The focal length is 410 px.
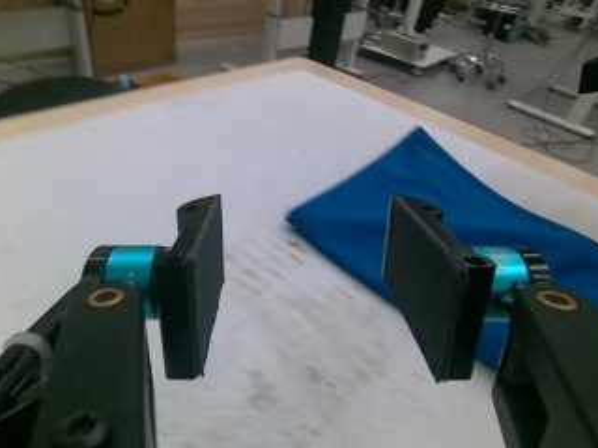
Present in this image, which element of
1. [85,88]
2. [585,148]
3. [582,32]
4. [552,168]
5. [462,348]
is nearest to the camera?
[462,348]

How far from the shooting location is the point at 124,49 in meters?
2.015

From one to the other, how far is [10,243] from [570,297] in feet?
0.997

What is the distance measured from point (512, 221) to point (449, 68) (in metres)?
2.931

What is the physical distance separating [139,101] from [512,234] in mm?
403

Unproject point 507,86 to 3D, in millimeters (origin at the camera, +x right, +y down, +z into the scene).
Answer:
(1378, -913, 2788)

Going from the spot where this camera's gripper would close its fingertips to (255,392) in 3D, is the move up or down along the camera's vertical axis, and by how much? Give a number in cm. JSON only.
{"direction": "down", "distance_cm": 8.6}

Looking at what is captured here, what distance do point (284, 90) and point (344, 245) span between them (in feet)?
1.020

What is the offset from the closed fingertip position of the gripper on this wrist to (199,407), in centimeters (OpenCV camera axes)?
(-5.2, 9.0, 8.6)

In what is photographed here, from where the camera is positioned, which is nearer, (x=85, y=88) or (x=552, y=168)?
(x=552, y=168)

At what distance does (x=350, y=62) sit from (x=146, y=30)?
3.949 feet

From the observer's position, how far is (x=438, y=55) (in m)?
2.900

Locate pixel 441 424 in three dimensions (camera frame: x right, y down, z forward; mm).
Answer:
(74, 104, 215)

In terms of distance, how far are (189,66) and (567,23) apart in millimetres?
3483

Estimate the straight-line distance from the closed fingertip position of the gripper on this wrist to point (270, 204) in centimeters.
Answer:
22.8

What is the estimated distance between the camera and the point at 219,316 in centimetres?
24.3

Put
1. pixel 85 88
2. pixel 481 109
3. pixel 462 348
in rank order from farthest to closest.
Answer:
pixel 481 109 > pixel 85 88 > pixel 462 348

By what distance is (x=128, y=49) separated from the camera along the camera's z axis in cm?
203.5

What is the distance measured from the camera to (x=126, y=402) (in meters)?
0.048

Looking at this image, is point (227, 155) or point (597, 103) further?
point (597, 103)

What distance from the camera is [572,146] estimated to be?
85.68 inches

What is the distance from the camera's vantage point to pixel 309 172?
1.274 feet

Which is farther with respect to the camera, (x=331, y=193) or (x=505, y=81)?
(x=505, y=81)

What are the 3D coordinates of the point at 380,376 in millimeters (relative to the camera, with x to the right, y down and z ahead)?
(45, 86, 231)

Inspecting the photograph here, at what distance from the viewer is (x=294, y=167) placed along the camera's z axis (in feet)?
1.287

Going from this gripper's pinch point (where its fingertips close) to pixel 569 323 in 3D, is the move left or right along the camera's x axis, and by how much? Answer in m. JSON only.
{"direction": "right", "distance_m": 0.040}

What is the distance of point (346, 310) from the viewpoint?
10.36 inches
